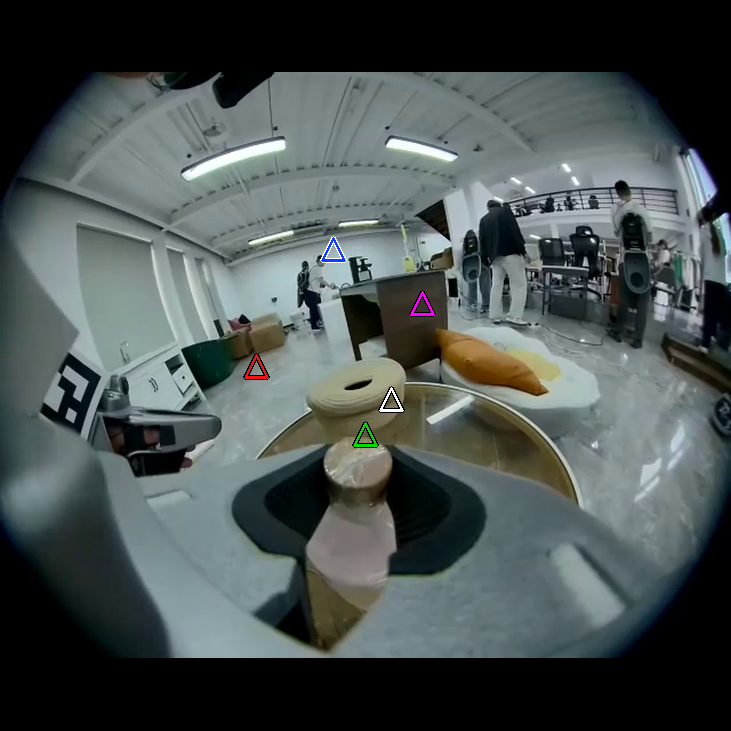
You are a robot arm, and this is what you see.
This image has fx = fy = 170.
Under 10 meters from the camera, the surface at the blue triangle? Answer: Yes
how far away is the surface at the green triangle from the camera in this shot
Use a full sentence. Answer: The surface at the green triangle is at a depth of 0.350 meters.
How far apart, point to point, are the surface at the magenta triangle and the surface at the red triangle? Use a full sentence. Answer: The direct distance between the surface at the magenta triangle and the surface at the red triangle works out to 2.521 meters.
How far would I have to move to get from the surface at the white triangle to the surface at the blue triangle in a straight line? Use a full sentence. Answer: The vector from the surface at the white triangle to the surface at the blue triangle has a length of 5.898 meters.
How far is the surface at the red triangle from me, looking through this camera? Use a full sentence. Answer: Seen from the camera, the surface at the red triangle lies at a depth of 2.441 meters.
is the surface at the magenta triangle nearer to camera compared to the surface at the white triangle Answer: No
